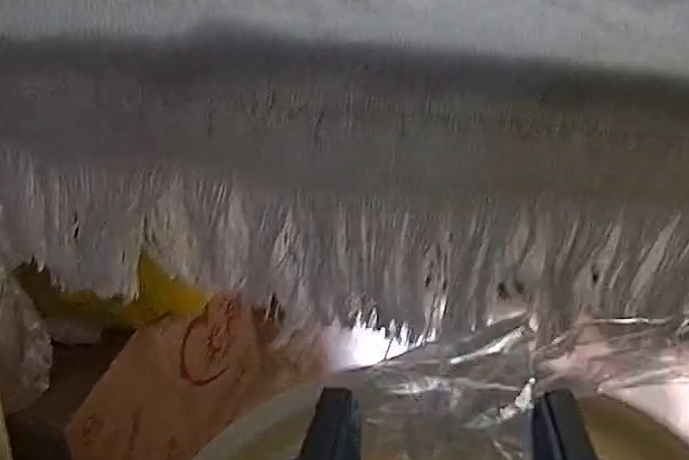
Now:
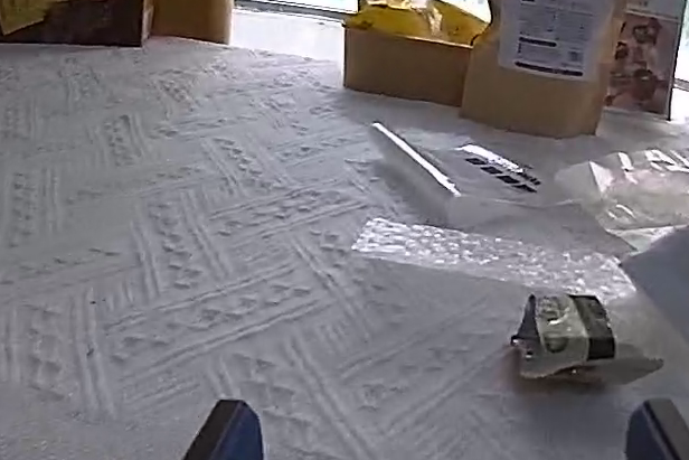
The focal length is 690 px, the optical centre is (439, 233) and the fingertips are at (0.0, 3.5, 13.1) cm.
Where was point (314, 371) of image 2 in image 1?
out of view
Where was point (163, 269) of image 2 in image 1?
out of view
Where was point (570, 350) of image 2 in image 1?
out of view
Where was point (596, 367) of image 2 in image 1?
out of view
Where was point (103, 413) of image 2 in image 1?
[427, 14]
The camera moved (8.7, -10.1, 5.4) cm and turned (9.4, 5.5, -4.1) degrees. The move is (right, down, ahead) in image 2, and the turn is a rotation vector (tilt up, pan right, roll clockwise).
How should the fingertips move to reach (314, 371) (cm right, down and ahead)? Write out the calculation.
Match in image 1: out of view, so can't triangulate
Estimated depth ≈ 24.6 cm
Right of the camera ≈ -4.6 cm
Down from the camera ≈ 5.0 cm
From the fingertips = (right, down, depth) - fingertips = (-4.6, 5.0, 24.6) - (0.0, 3.5, 13.1) = (-4.6, 1.5, 11.5) cm
If I closed now, would that point be between the fingertips? no
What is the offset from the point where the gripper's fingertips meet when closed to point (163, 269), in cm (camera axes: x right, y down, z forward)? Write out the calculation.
Match in image 1: out of view, so can't triangulate
Estimated depth ≈ 29.1 cm
Right of the camera ≈ -12.3 cm
Down from the camera ≈ 1.6 cm
From the fingertips = (right, down, depth) - fingertips = (-12.3, 1.6, 29.1) - (0.0, 3.5, 13.1) = (-12.3, -1.9, 16.0) cm
If I closed now, would that point be between the fingertips? no
